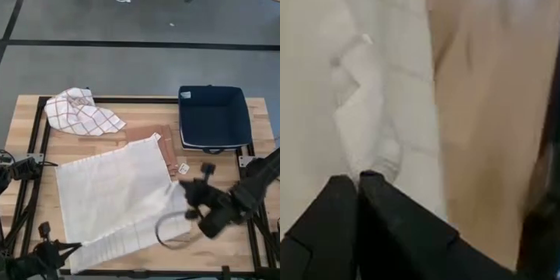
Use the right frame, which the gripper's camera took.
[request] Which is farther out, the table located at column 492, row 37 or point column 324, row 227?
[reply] the table located at column 492, row 37
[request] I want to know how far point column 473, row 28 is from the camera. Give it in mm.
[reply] 520 mm
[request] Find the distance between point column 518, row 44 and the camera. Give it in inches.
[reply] 20.2 in
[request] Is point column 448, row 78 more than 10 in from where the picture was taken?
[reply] yep
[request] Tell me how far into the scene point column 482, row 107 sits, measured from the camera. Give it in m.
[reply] 0.455 m
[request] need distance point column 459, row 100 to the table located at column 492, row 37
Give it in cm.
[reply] 9.8 cm
